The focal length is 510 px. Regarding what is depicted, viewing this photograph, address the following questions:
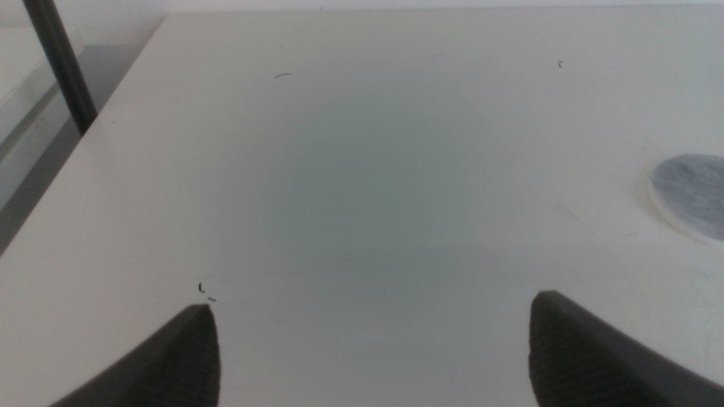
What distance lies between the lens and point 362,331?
0.250m

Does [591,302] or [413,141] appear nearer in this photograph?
[591,302]

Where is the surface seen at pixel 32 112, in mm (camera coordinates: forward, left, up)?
(458, 299, 84)

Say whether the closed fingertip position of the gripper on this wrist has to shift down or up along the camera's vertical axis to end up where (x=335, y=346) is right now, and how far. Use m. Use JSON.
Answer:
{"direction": "down", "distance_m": 0.039}

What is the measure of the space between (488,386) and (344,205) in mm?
144

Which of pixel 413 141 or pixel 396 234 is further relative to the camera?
pixel 413 141

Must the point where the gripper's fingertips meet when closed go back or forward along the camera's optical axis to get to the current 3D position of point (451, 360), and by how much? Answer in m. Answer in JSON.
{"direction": "forward", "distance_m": 0.119}

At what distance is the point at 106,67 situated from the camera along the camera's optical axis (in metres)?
0.620

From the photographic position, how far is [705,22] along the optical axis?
0.542 m

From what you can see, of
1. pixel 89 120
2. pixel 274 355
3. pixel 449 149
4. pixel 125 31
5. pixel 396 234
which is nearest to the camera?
pixel 274 355

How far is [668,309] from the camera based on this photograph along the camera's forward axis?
25.7 centimetres

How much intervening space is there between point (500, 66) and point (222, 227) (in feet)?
0.982

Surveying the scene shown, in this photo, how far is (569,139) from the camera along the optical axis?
0.376 metres

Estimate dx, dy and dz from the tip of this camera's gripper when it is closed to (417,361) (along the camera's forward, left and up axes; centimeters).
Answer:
(11.9, -2.0, -4.3)

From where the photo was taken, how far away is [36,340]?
251 mm

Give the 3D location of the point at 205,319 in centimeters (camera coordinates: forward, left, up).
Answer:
(10.8, 3.4, -2.4)

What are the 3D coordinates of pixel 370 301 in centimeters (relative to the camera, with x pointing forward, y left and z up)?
(26.5, -0.1, -4.9)

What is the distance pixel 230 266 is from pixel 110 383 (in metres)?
0.208

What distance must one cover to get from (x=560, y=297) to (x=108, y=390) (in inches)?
3.44

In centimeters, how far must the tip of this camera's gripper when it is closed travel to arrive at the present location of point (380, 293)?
15.2

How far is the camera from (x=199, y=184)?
34.5 cm

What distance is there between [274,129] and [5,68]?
0.275 meters

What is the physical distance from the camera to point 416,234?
303 millimetres

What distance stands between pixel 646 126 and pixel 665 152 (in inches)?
1.32

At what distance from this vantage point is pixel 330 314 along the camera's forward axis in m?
0.259

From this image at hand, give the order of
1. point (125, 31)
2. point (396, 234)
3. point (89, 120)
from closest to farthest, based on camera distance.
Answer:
point (396, 234) → point (89, 120) → point (125, 31)

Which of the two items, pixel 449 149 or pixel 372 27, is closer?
pixel 449 149
